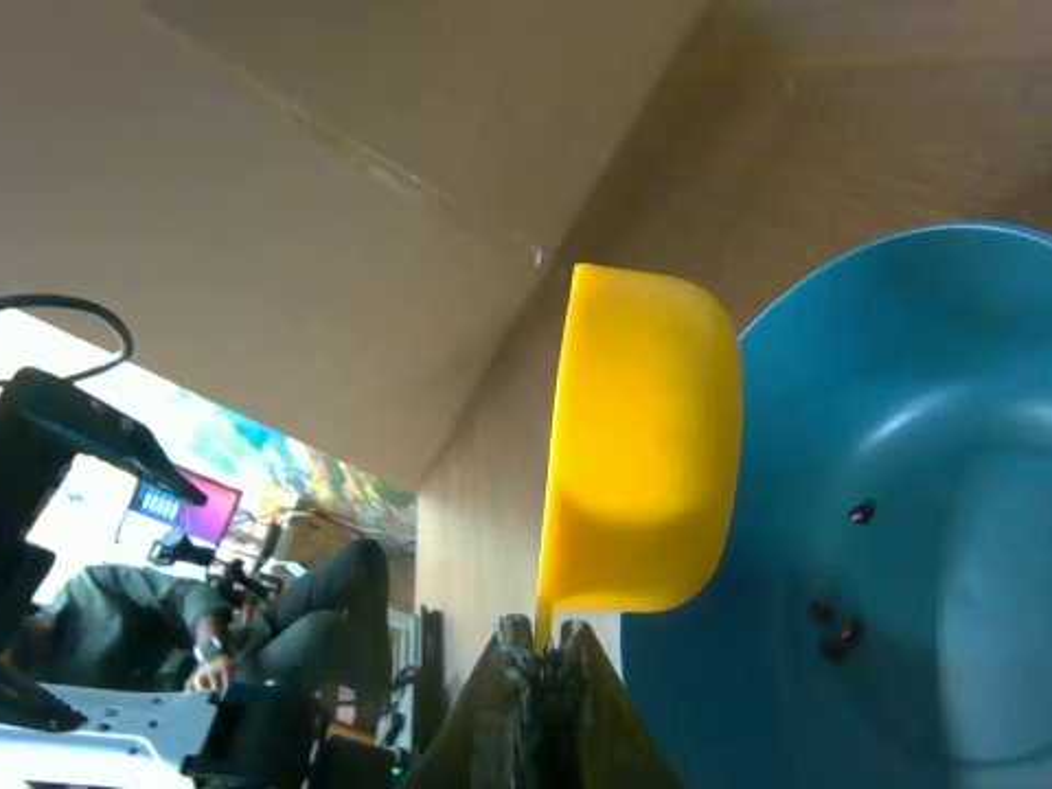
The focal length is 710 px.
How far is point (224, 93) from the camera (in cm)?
84.1
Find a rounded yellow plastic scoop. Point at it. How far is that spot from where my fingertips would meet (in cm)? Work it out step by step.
Where the fingertips would meet: pixel (553, 654), depth: about 9.5 cm
Rounded yellow plastic scoop: pixel (645, 419), depth: about 10.3 cm
Ahead = object depth - fingertip depth = 10.3 - 9.5 = 0.8 cm
Right of the fingertips: about 1.3 cm
Down from the fingertips: about -3.1 cm
Distance = sqrt(ahead^2 + right^2 + down^2) = sqrt(0.8^2 + 1.3^2 + (-3.1)^2) = 3.5 cm
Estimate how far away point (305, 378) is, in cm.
98.4
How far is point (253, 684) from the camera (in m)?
0.514
